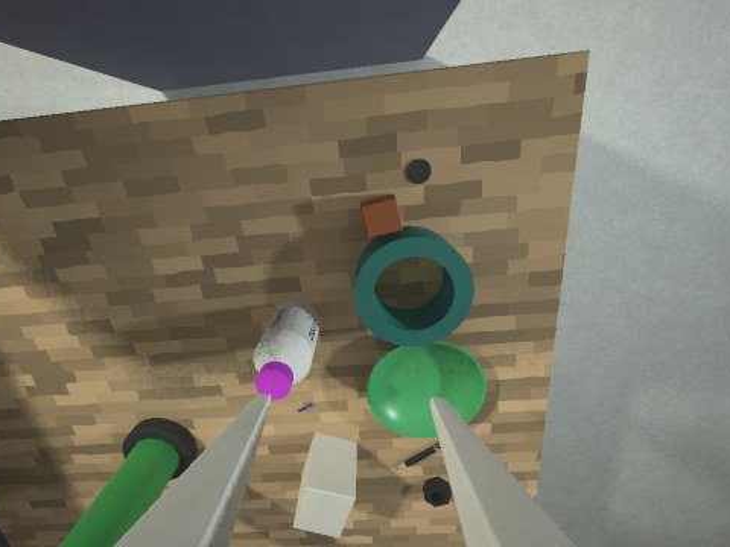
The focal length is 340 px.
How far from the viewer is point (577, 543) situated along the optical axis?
5.906ft

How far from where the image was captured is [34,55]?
1010 mm

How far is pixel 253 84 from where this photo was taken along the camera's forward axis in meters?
1.055

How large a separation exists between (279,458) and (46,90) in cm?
139.0

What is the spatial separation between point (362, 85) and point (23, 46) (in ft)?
2.467

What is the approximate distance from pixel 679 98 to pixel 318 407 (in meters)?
1.430

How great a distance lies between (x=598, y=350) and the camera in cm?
140.8

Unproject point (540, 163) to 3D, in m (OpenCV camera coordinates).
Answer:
(0.165, -0.105, 0.328)

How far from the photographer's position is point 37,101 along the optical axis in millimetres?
1053

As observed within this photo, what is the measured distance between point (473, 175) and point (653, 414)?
1786 millimetres

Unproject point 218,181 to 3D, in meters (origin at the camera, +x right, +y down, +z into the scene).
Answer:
(-0.147, -0.091, 0.326)

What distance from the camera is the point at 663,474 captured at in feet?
5.388

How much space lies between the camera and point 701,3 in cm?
102.0

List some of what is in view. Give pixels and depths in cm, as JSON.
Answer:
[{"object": "coin", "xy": [418, 170], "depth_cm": 32.6}, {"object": "bottle", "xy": [286, 348], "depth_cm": 29.2}, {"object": "pencil", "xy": [420, 456], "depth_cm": 44.1}, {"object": "block", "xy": [380, 216], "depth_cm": 30.7}, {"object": "nut", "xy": [437, 497], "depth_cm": 46.3}, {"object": "bowl", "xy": [423, 379], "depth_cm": 40.4}]

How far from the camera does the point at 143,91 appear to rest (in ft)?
3.456
